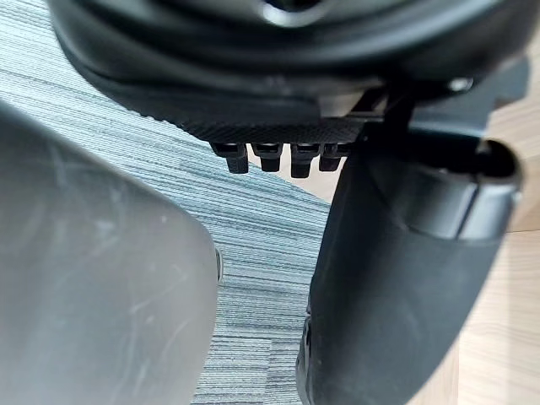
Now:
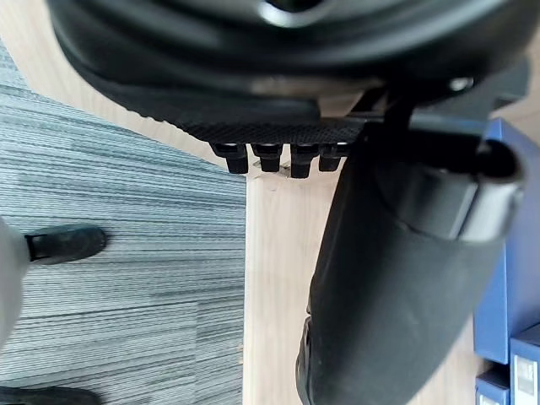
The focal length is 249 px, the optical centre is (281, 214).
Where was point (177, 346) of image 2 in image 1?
[246, 388]
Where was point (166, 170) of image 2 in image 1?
[258, 195]
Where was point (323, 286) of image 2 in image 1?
on the gripper
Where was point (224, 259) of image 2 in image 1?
[303, 294]
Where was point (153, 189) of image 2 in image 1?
[244, 212]
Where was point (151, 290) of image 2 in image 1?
[229, 319]
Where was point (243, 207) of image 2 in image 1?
hidden
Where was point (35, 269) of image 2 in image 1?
hidden
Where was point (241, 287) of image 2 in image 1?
hidden
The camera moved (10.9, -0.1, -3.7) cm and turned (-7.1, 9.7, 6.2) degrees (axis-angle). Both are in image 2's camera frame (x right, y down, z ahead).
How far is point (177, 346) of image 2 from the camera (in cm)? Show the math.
Same point in image 1: (246, 388)
Lens distortion: small
Without the rotation = (246, 388) rotated by (7.1, -9.7, -6.2) degrees = (223, 355)
Shift in x = 223 − 177 = 46 px
Pixels from centre = 223 − 281 = -58 px
Depth = (focal length × move right − pixels from centre × move ahead) ÷ shift = (249 × 10.9 − (-58) × (-3.7)) ÷ 46 = (2714.1 − 214.6) ÷ 46 = 2499.5 ÷ 46 = 54.3 cm
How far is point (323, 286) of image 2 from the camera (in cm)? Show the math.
Same point in image 1: it moves with the camera, so can't triangulate
Depth by eye ≈ 6.3 cm
